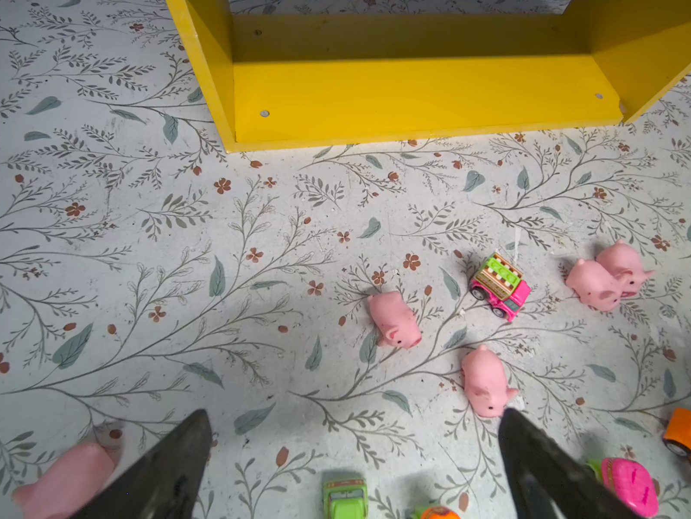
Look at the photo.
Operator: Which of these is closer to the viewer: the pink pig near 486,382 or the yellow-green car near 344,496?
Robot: yellow-green car
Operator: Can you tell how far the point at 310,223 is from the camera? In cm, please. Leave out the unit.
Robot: 28.2
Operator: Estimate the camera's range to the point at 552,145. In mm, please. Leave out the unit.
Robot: 346
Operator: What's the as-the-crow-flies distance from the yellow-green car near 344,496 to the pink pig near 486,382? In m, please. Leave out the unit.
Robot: 0.122
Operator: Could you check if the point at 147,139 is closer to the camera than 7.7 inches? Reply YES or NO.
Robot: NO
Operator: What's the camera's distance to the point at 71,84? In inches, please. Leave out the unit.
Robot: 12.8
